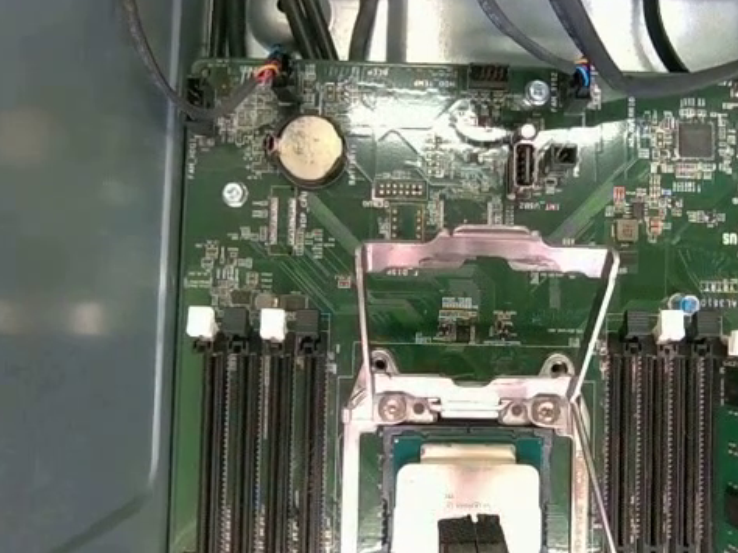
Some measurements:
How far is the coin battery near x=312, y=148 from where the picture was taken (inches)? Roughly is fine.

Around 7in

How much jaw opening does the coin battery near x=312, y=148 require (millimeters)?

Around 21mm

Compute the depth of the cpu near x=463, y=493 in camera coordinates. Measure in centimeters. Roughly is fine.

Around 18cm

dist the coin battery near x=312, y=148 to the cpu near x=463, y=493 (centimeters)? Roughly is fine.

Around 11cm

